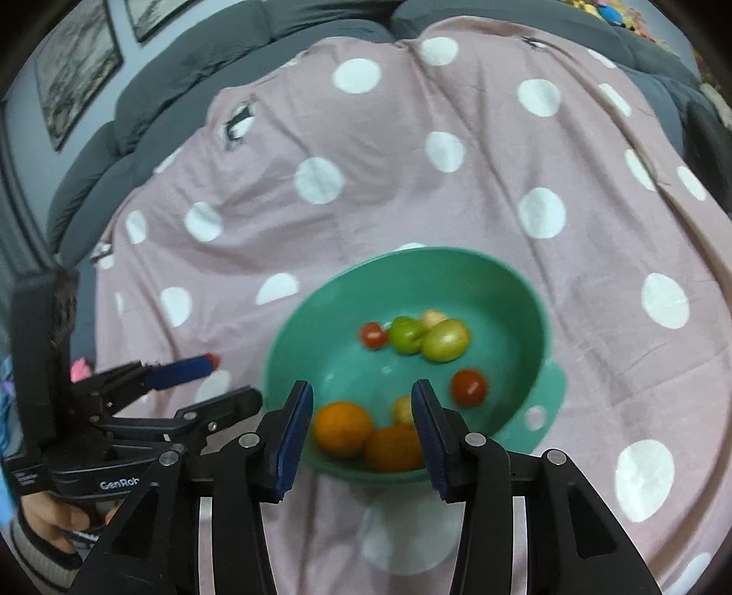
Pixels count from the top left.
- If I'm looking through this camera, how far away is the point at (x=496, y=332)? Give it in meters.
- ~0.228 m.
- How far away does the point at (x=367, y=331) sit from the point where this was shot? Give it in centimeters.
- ~28.0 cm.
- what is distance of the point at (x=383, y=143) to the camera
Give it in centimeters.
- ~35.4 cm.
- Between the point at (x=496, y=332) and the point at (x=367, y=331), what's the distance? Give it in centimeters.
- ~12.4 cm.
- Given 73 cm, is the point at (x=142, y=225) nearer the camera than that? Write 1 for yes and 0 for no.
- 1
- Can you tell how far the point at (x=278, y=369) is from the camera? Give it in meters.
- ~0.217 m.
